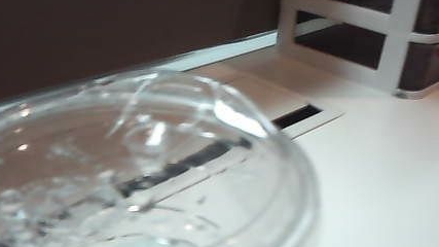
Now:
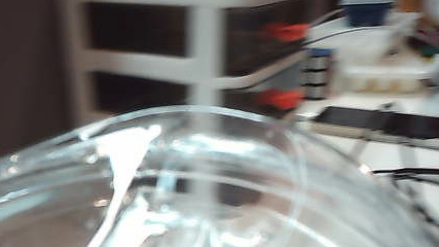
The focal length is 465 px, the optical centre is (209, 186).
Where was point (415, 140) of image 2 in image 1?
out of view
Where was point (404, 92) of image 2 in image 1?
out of view
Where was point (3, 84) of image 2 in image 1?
out of view
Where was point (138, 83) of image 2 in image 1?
out of view
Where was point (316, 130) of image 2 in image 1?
out of view
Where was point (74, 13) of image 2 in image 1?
out of view
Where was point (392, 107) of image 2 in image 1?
out of view
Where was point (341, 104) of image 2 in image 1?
out of view
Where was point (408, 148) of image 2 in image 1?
out of view
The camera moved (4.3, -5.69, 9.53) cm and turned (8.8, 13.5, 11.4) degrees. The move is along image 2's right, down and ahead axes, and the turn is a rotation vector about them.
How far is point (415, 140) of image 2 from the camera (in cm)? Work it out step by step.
Match in image 1: out of view, so can't triangulate
Depth: about 49.1 cm
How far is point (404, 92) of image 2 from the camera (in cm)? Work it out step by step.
Match in image 1: out of view, so can't triangulate
Depth: about 64.5 cm
